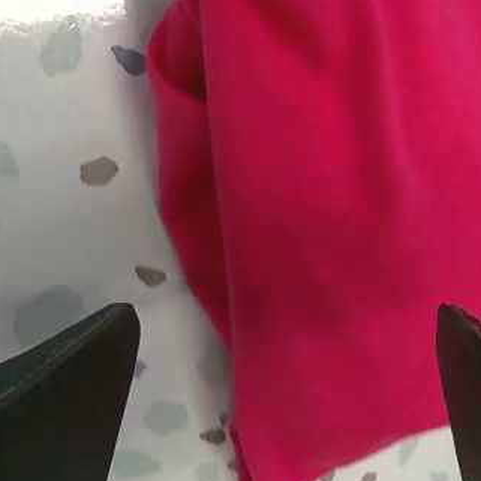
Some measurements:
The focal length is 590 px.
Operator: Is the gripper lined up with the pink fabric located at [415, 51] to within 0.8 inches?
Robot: no
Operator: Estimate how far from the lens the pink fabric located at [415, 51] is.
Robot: 6.3 inches
